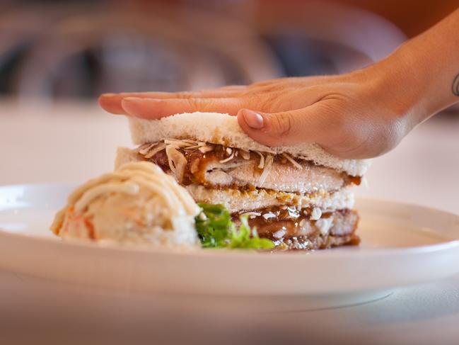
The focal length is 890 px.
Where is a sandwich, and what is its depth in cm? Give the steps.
Position in the image: (255, 178)
Edge pixels: (130, 127), (357, 219)
Size in pixels = sqrt((357 - 130)^2 + (219 - 127)^2) = 245 px
True size: about 12.5 cm
Distance = focal length * true size / size in pixels = 890 * 12.5 / 245 = 45.4 cm
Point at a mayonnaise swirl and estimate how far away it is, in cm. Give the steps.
Position in the image: (133, 187)
Edge pixels: (69, 195), (184, 188)
Size in pixels = sqrt((184 - 69)^2 + (195 - 188)^2) = 115 px
True size: about 4.7 cm
Distance = focal length * true size / size in pixels = 890 * 4.7 / 115 = 36.4 cm
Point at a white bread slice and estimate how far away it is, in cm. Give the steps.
Position in the image: (233, 138)
Edge pixels: (129, 119), (369, 163)
Size in pixels = sqrt((369 - 129)^2 + (163 - 119)^2) = 244 px
True size: about 12.2 cm
Distance = focal length * true size / size in pixels = 890 * 12.2 / 244 = 44.5 cm
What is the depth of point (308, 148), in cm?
45.7
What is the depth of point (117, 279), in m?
0.324
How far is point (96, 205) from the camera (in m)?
0.367
